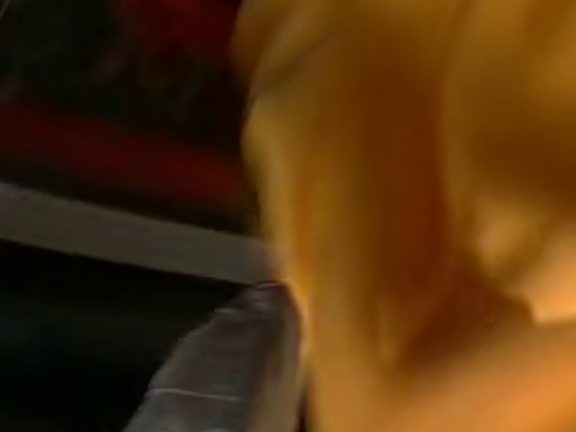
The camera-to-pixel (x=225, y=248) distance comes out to 7.0 inches.
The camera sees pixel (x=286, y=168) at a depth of 6.9 inches.
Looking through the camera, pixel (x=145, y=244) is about 6.9 inches away.
